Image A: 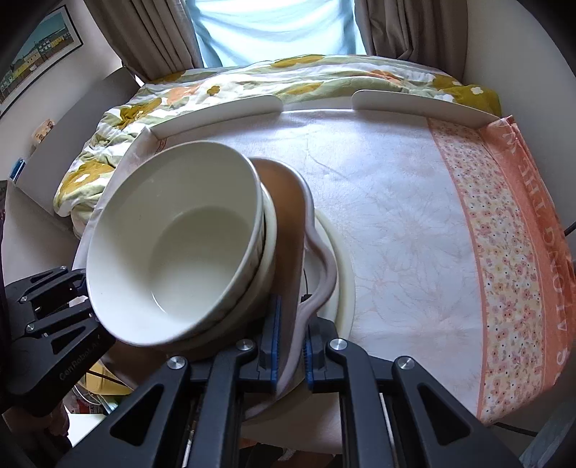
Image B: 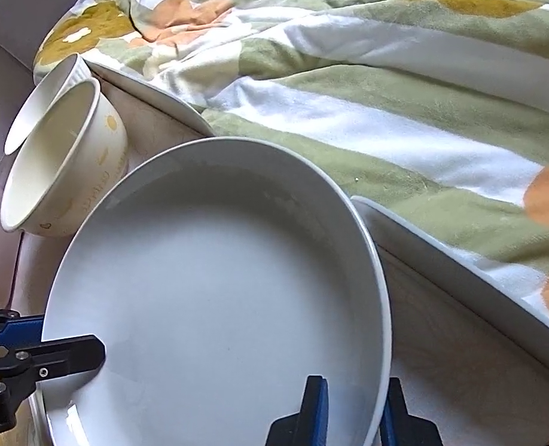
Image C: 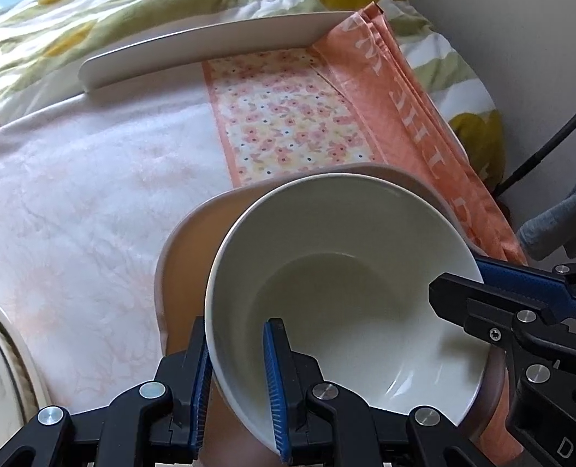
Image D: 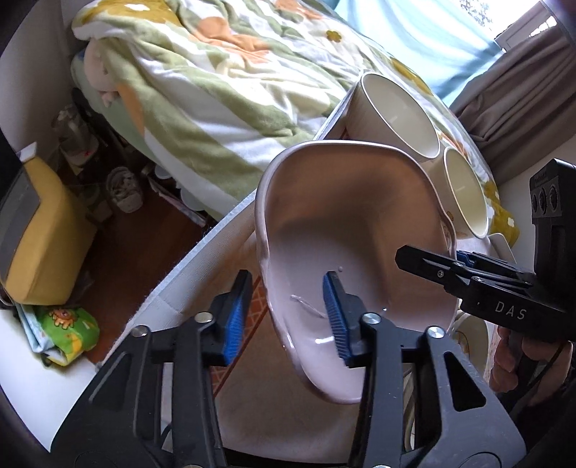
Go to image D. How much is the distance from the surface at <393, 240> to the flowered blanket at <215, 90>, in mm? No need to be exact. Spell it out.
three hundred ninety-four millimetres
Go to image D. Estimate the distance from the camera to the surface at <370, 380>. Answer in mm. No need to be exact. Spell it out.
forty-eight millimetres
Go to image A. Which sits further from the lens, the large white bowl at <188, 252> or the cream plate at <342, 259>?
the cream plate
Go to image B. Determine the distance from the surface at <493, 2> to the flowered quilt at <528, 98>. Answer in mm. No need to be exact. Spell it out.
one hundred twenty-seven millimetres
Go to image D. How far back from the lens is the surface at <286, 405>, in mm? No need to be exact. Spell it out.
one hundred twenty-six millimetres
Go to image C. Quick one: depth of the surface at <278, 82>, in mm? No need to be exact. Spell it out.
two hundred eighty-four millimetres
